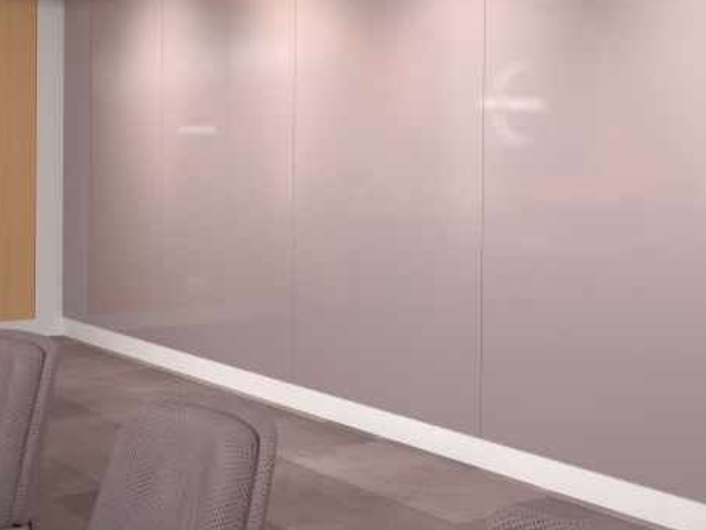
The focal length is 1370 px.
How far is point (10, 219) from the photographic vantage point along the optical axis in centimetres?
950

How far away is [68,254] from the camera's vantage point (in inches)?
379

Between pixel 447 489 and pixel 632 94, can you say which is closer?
pixel 632 94

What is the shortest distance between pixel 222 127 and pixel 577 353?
10.0 feet

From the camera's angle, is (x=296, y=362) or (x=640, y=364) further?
(x=296, y=362)

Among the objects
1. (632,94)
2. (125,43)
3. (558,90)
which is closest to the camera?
(632,94)

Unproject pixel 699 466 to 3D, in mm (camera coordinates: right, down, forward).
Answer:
(1230, 713, 4867)

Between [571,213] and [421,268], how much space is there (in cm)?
103

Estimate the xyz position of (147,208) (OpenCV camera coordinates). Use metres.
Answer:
(-1.27, -0.35, 8.56)

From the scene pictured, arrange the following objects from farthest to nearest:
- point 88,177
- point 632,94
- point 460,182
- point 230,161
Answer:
point 88,177 → point 230,161 → point 460,182 → point 632,94

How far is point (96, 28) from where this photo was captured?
9.12 metres

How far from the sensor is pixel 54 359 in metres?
3.00

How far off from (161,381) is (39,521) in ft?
9.33

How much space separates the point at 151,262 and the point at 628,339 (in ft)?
13.5

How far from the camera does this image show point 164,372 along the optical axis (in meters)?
8.29

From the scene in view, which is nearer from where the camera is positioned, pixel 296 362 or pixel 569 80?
pixel 569 80

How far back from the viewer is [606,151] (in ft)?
16.9

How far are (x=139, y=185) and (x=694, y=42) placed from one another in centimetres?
466

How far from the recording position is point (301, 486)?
5.63 meters

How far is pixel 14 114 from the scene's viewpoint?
372 inches

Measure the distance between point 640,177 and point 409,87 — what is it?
4.98 feet

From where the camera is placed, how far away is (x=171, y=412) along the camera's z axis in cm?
243

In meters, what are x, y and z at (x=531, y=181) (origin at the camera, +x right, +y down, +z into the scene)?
(0.73, -0.34, 5.54)
